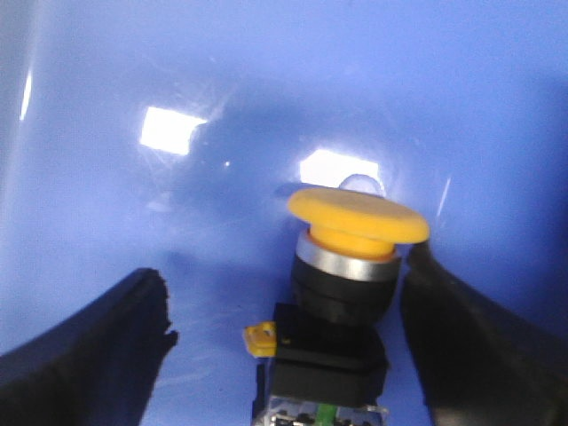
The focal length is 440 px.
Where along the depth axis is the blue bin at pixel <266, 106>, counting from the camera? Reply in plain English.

Roughly 135 millimeters.

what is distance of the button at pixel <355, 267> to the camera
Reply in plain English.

About 111 millimeters from the camera.

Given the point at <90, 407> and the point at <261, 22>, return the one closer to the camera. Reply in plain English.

The point at <90, 407> is in front.

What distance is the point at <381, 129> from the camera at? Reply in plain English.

It's 136 millimeters away.

